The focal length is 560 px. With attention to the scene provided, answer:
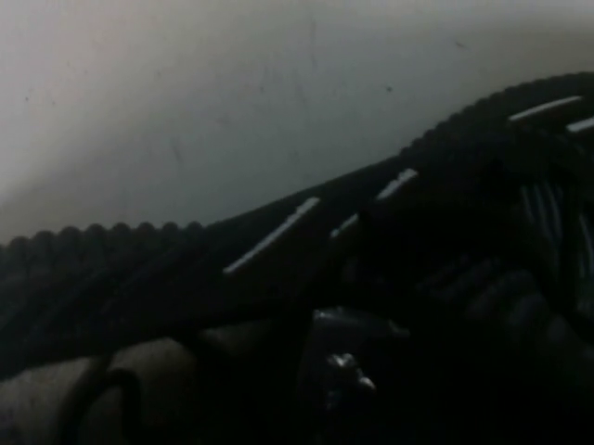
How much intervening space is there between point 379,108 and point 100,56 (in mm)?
84

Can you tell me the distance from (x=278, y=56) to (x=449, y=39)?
0.056 metres

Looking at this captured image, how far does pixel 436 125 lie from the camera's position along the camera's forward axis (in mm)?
180

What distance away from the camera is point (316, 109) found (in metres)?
0.173

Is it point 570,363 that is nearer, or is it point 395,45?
point 570,363

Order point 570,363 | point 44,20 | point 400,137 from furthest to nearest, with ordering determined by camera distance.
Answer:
point 400,137 > point 44,20 > point 570,363

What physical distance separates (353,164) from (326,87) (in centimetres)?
2.5

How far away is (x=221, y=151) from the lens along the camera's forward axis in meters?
0.169

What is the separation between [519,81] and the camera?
7.31 inches

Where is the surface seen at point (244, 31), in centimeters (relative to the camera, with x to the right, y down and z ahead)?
(-1.3, -5.8, 16.5)

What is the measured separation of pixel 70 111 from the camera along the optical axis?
0.158 metres

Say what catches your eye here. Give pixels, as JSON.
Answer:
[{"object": "shoe", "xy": [279, 233]}]

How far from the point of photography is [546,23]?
0.185 metres

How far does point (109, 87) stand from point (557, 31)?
0.473 feet

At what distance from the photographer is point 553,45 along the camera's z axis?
18.6 centimetres

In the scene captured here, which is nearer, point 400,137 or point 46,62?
point 46,62

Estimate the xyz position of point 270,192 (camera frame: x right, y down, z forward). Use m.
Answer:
(-0.006, -0.011, 0.174)

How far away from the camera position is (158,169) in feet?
0.544
